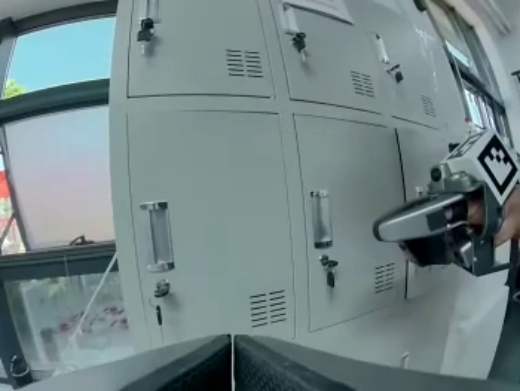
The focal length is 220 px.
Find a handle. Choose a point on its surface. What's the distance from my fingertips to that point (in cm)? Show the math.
Where the fingertips would meet: pixel (245, 330), depth ≈ 11.0 cm
Handle: pixel (159, 220), depth ≈ 34.4 cm
Ahead = object depth - fingertip depth = 34.4 - 11.0 = 23.4 cm
Right of the fingertips ≈ -11.9 cm
Down from the fingertips ≈ -6.3 cm
Total distance = √(ahead² + right² + down²) = √(23.4² + (-11.9)² + (-6.3)²) = 27.0 cm
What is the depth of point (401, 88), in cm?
47.7
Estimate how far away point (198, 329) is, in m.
0.360
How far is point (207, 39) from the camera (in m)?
0.355
